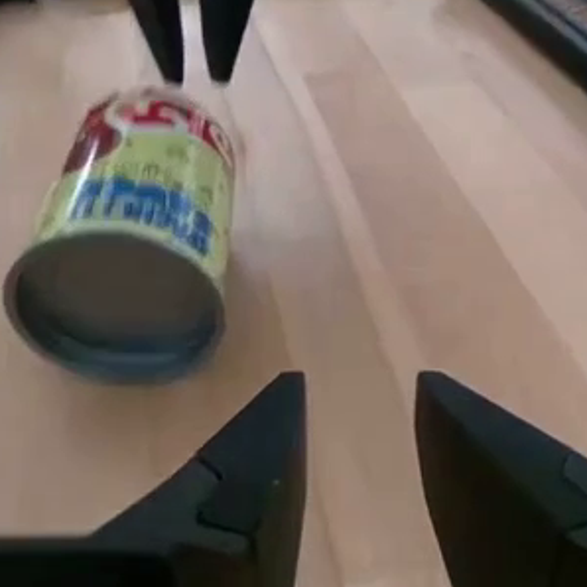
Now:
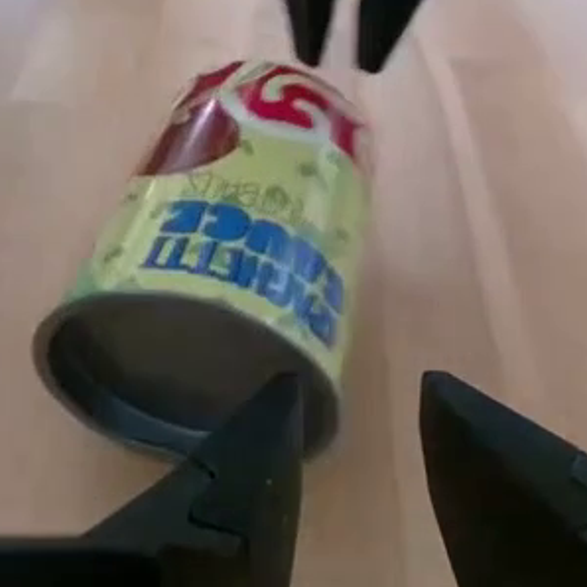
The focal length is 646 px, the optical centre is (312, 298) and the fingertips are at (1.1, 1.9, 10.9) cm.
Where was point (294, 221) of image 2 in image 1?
[167, 182]
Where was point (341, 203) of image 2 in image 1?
[202, 171]
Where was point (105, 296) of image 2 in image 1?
[47, 242]
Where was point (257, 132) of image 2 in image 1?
[133, 133]
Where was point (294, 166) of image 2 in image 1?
[163, 150]
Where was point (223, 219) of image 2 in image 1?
[116, 186]
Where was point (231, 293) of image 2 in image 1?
[128, 226]
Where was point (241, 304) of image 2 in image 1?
[136, 231]
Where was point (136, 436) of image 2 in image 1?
[85, 362]
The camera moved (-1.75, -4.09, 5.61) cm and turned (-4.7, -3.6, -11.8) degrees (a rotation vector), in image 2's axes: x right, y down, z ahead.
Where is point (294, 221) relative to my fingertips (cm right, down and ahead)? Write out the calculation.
Same point in image 1: (167, 182)
Lens distortion: small
Without the rotation = (167, 182) rotated by (4.7, 3.6, 11.8) degrees = (239, 105)
Parallax in y = 105 - 221 = -116 px
Pixels from centre = 105 - 298 = -193 px
Depth = (focal length * move down - pixels from centre * move ahead) / parallax = (646 * (-4.09) - (-193) * 5.61) / (-116) = (-2642.14 - (-1082.73)) / (-116) = -1559.41 / (-116) = 13.4 cm
Right of the camera = (x - centre x) * depth / focal length = (294 - 312) * 13.4 / 646 = -0.4 cm
Down from the camera = (y - centre y) * depth / focal length = (221 - 298) * 13.4 / 646 = -1.6 cm
Offset = (right, down, depth) - fingertips = (-0.4, -1.6, 13.4) - (1.1, 1.9, 10.9) = (-1.5, -3.5, 2.5) cm
Would the fingertips close on that exact spot? no
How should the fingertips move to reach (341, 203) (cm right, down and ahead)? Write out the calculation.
Same point in image 1: (202, 171)
Lens distortion: small
Without the rotation = (202, 171) rotated by (4.7, 3.6, 11.8) degrees = (275, 100)
Parallax in y = 100 - 203 = -103 px
Pixels from centre = 100 - 298 = -198 px
Depth = (focal length * move down - pixels from centre * move ahead) / parallax = (646 * (-4.09) - (-198) * 5.61) / (-103) = (-2642.14 - (-1110.78)) / (-103) = -1531.36 / (-103) = 14.9 cm
Right of the camera = (x - centre x) * depth / focal length = (341 - 312) * 14.9 / 646 = 0.7 cm
Down from the camera = (y - centre y) * depth / focal length = (203 - 298) * 14.9 / 646 = -2.2 cm
Offset = (right, down, depth) - fingertips = (0.7, -2.2, 14.9) - (1.1, 1.9, 10.9) = (-0.4, -4.1, 4.0) cm
Would the fingertips close on that exact spot? no
